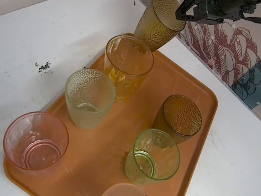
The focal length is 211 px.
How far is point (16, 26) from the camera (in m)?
0.42
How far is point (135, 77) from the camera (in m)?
0.34
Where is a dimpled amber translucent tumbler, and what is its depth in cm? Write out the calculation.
Pixel: (156, 27)
Edges: (146, 9), (175, 35)
Apparent size = sqrt((175 - 146)**2 + (35 - 9)**2) = 39 px
Actual size ~ 6.8 cm
Depth = focal length * actual size / apparent size = 211 * 6.8 / 39 = 36.8 cm
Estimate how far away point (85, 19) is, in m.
0.49
